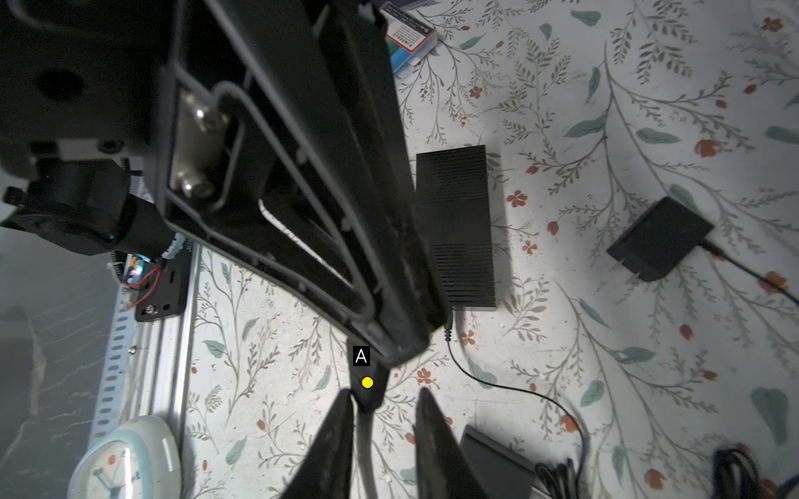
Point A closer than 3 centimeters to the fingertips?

Yep

